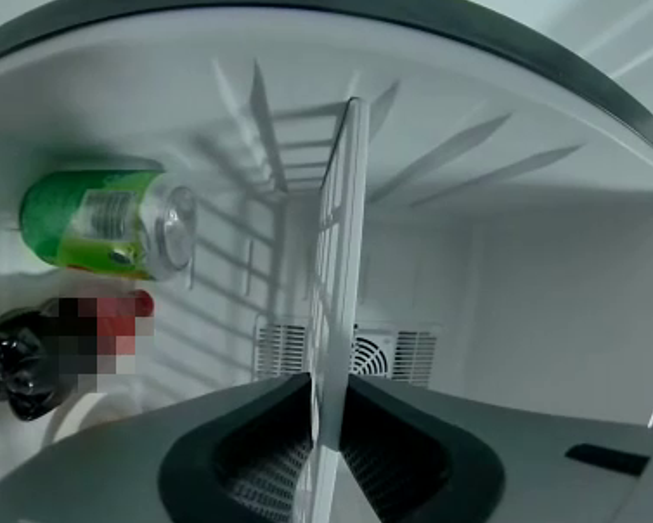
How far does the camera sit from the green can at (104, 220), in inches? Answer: 4.2 in
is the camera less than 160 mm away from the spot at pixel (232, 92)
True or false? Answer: True
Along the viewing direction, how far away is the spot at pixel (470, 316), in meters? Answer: 0.278 m
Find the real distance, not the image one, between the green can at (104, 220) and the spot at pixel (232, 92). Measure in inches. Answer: 3.7 in
